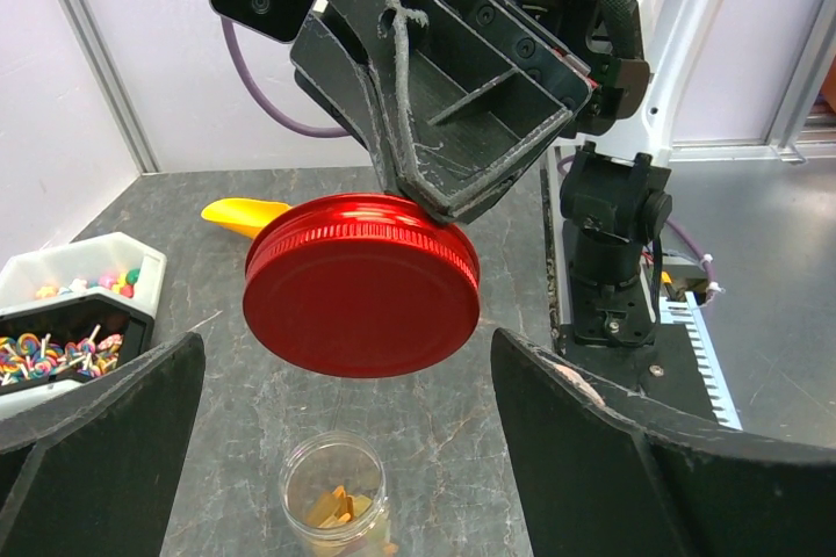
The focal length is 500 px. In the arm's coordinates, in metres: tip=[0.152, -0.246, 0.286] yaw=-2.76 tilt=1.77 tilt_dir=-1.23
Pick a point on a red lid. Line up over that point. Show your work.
Red lid: at (362, 301)
Spot straight below the gripper: (345, 342)
Error right in the image ≈ 0.009 m
Error up in the image ≈ -0.011 m (measured in the arm's xy plane; from this camera angle, the point appears above the landing spot)
Image right, in the arm's axes = (cos(yaw), sin(yaw)) = (cos(-2.76), sin(-2.76)) = (-0.928, -0.372)
Image up, in the arm's axes = (-sin(yaw), cos(yaw)) = (0.372, -0.928)
Move = error right * image right + error up * image up = 0.009 * (-0.928, -0.372) + (-0.011) * (0.372, -0.928) = (-0.012, 0.007) m
New position = tip + move = (0.152, -0.246) + (-0.012, 0.007) = (0.140, -0.239) m
Distance to move = sqrt((-0.012)^2 + 0.007^2) = 0.014 m
Lined up to begin with (within 0.02 m)? 0.014 < 0.02, so yes
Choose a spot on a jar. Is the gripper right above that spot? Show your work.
Jar: at (331, 461)
Spot straight below the gripper: (345, 342)
Error right in the image ≈ -0.047 m
Error up in the image ≈ 0.077 m (measured in the arm's xy plane; from this camera angle, the point appears below the landing spot)
Image right, in the arm's axes = (cos(yaw), sin(yaw)) = (cos(-2.76), sin(-2.76)) = (-0.928, -0.372)
Image up, in the arm's axes = (-sin(yaw), cos(yaw)) = (0.372, -0.928)
Move = error right * image right + error up * image up = -0.047 * (-0.928, -0.372) + 0.077 * (0.372, -0.928) = (0.072, -0.054) m
New position = tip + move = (0.152, -0.246) + (0.072, -0.054) = (0.224, -0.300) m
Distance to move = sqrt(0.072^2 + (-0.054)^2) = 0.090 m
Lined up (within 0.02 m)? 0.090 >= 0.02, so no
